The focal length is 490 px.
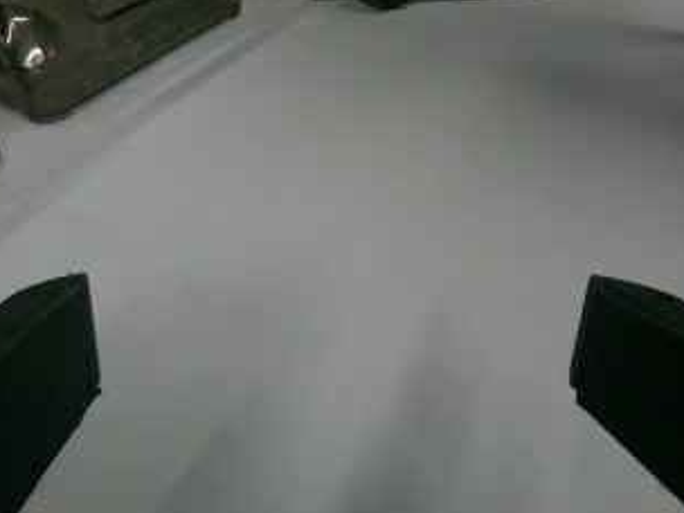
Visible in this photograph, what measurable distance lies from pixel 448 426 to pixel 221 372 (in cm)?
6.7

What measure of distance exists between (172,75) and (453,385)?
0.194 metres

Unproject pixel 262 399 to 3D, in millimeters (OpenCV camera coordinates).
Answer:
(-23, 41, 137)

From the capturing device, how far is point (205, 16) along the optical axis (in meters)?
0.258

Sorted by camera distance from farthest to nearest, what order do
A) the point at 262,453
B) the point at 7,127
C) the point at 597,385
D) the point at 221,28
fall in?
the point at 221,28
the point at 7,127
the point at 262,453
the point at 597,385

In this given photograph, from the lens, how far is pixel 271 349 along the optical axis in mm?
147

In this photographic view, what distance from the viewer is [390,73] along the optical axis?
26.6 centimetres

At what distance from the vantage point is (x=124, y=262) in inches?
6.26

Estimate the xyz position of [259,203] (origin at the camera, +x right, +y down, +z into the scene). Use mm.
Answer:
(-32, -20, 187)

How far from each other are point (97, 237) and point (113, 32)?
0.102 meters

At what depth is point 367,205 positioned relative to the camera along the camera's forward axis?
196mm

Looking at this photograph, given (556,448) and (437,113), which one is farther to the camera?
(437,113)

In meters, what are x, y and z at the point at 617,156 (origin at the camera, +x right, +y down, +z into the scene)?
(0.129, -0.047, 0.245)

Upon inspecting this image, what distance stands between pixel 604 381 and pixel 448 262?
0.343 feet

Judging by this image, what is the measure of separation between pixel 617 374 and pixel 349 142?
6.42 inches

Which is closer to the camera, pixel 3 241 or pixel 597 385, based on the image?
pixel 597 385

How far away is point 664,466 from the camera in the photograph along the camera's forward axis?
2.83 inches

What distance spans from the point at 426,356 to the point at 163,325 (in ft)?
0.270

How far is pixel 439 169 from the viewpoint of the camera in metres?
0.218

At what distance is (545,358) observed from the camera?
16.2 centimetres

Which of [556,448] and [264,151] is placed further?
[264,151]

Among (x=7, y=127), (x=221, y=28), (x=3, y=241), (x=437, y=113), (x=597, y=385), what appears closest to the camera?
(x=597, y=385)

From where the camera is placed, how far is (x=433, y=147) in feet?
0.749
